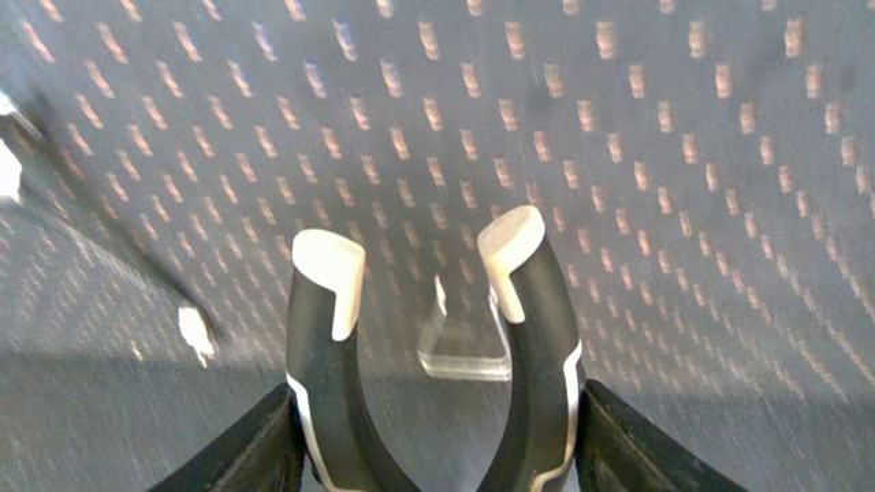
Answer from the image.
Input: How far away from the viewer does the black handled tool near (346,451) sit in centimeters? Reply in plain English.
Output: The camera is separated from the black handled tool near (346,451) by 8.6 centimeters.
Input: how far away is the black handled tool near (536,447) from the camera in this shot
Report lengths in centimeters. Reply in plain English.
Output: Seen from the camera, the black handled tool near (536,447) lies at a depth of 8.8 centimeters.
